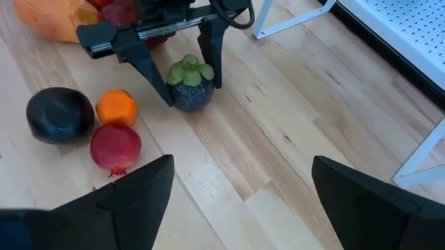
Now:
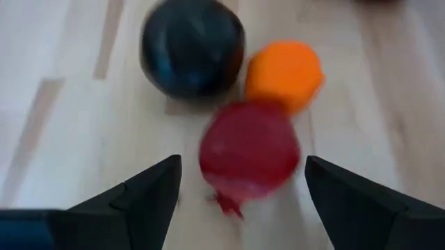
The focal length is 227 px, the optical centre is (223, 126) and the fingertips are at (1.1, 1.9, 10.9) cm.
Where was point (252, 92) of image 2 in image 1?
[104, 120]
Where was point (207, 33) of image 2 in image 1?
[66, 106]
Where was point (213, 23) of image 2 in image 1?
[68, 100]
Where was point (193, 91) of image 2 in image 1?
[74, 134]
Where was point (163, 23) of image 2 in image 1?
[42, 107]
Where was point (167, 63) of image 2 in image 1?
[52, 127]
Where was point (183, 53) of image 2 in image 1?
[59, 118]
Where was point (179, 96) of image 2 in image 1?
[66, 141]
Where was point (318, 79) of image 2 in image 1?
[132, 103]
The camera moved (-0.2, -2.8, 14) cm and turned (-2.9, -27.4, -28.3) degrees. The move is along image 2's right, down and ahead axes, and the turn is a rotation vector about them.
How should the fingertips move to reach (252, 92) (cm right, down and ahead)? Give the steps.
In image 1: (104, 120)
Lens distortion: small
With the camera's turn undone = (104, 120) rotated by (2.9, 27.4, 28.3) degrees = (235, 85)
Disparity in x = 235 − 252 = -17 px
Pixels from centre = 235 − 223 = 12 px
Depth = (focal length × move right − pixels from centre × move ahead) ÷ disparity = (227 × (-0.2) − 12 × 14) ÷ (-17) = (-45.4 − 168) ÷ (-17) = -213.4 ÷ (-17) = 12.6 cm
Right of the camera = (x − centre x) × depth ÷ focal length = (252 − 223) × 12.6 ÷ 227 = 1.6 cm
Down from the camera = (y − centre y) × depth ÷ focal length = (92 − 126) × 12.6 ÷ 227 = -1.9 cm
Offset = (right, down, depth) − fingertips = (1.6, -1.9, 12.6) − (1.1, 1.9, 10.9) = (0.5, -3.8, 1.7) cm
Is that point where the fingertips would close? no
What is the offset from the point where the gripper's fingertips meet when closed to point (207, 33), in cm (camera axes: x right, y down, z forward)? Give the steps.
In image 1: (66, 106)
Lens distortion: small
With the camera's turn undone = (66, 106) rotated by (2.9, 27.4, 28.3) degrees = (215, 61)
Disparity in y = 61 − 33 = 28 px
Pixels from centre = 61 − 126 = -65 px
Depth = (focal length × move down − pixels from centre × move ahead) ÷ disparity = (227 × (-2.8) − (-65) × 14) ÷ 28 = (-635.6 − (-910)) ÷ 28 = 274.4 ÷ 28 = 9.8 cm
Right of the camera = (x − centre x) × depth ÷ focal length = (207 − 223) × 9.8 ÷ 227 = -0.7 cm
Down from the camera = (y − centre y) × depth ÷ focal length = (33 − 126) × 9.8 ÷ 227 = -4.0 cm
Offset = (right, down, depth) − fingertips = (-0.7, -4.0, 9.8) − (1.1, 1.9, 10.9) = (-1.8, -5.9, -1.1) cm
Is that point where the fingertips would close? no
